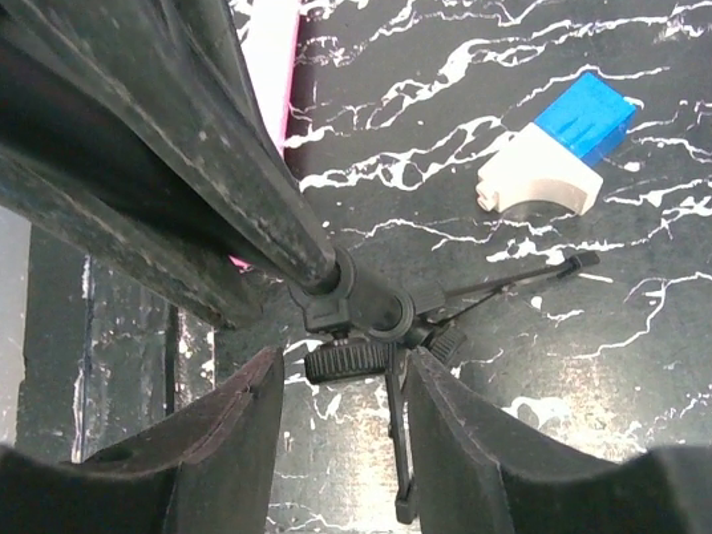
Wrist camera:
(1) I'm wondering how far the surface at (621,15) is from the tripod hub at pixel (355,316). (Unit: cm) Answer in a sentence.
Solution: That's roughly 28.5 centimetres.
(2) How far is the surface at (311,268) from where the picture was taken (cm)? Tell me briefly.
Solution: 8.2 centimetres, roughly.
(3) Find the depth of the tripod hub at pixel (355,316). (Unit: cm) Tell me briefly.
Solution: Looks like 13.2 centimetres.
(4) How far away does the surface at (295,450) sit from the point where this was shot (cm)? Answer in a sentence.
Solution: It's roughly 29.4 centimetres from the lens.
